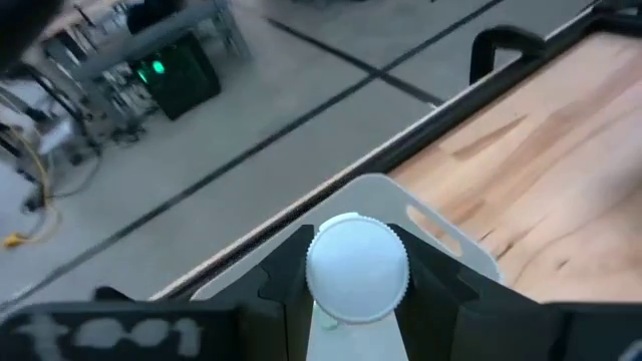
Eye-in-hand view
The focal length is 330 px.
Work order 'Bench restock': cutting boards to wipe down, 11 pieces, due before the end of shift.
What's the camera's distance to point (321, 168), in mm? 1616 mm
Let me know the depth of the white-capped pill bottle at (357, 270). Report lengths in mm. 80 mm
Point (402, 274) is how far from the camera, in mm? 79 mm
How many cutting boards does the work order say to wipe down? 11 pieces
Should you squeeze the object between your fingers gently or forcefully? Gently
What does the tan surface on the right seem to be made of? Wood
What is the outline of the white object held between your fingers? Round, with a ridged edge
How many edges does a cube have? A cube has twelve edges.
